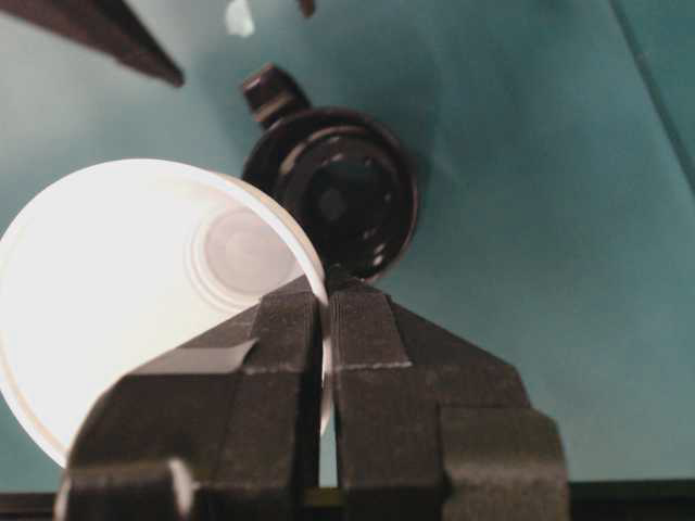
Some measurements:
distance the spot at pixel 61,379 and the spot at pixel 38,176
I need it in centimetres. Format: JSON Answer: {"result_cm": 22.9}
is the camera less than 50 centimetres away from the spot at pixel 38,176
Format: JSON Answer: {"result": true}
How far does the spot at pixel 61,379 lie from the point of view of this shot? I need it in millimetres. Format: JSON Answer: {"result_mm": 168}
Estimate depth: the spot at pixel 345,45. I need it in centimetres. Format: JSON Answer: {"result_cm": 33.1}
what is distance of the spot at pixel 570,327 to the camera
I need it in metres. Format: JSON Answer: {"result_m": 0.331}
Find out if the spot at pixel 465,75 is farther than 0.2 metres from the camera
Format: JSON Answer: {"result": true}
